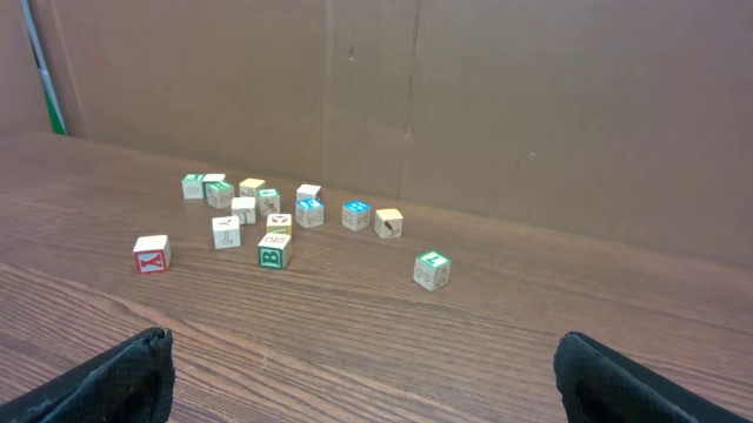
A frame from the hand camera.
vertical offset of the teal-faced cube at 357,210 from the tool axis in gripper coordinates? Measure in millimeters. down 150 millimeters
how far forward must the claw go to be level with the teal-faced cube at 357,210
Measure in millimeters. 411 millimeters
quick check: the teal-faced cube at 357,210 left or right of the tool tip left
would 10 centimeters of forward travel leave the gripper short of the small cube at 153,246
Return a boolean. true
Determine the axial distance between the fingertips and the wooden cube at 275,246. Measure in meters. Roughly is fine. 0.31 meters
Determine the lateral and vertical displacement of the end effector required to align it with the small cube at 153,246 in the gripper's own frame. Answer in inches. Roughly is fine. left 10 inches; down 5 inches
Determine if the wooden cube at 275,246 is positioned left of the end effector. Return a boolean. true
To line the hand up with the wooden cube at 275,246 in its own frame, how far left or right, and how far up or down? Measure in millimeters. left 113 millimeters; down 146 millimeters
